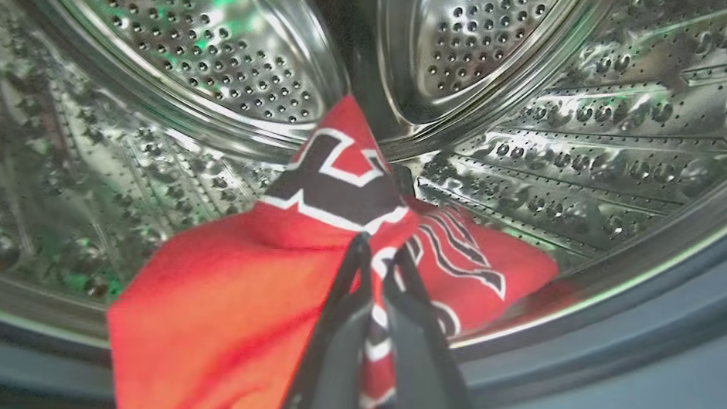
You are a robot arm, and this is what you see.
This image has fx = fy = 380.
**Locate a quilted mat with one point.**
The camera can't see the quilted mat from here.

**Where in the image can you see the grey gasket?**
x=704, y=339

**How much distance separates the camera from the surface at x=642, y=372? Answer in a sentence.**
The camera sees the surface at x=642, y=372 at a depth of 13.9cm.

